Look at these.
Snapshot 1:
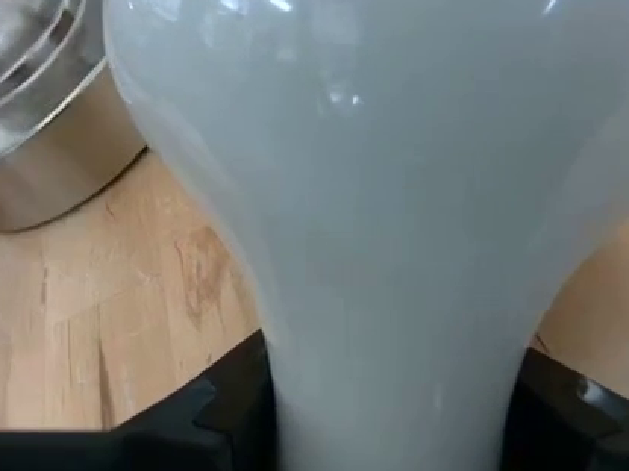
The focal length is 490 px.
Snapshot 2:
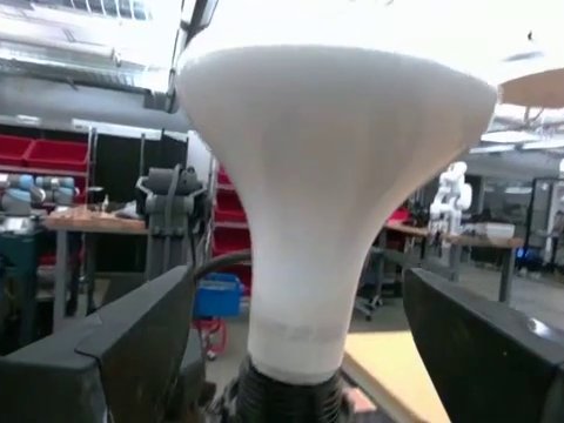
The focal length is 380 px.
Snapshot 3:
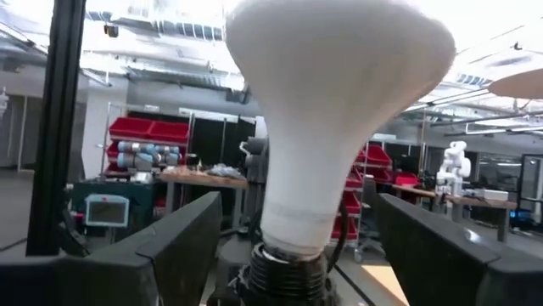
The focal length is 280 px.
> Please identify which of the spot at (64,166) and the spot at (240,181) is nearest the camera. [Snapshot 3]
the spot at (64,166)
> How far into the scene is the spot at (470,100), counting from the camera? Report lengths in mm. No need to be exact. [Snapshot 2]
90 mm
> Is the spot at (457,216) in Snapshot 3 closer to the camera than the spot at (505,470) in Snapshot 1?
no
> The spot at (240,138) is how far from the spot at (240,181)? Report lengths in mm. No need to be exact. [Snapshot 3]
1616 mm
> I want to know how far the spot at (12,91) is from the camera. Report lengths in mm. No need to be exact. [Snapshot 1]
158 mm
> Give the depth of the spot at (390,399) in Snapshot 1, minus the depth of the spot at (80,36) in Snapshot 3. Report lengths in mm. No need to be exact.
-375 mm
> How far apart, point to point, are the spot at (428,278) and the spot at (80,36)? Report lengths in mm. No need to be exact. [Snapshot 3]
575 mm
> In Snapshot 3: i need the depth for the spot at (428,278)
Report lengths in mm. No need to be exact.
75 mm
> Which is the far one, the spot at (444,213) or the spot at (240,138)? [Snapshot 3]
the spot at (240,138)
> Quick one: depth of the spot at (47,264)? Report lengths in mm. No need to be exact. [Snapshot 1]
169 mm
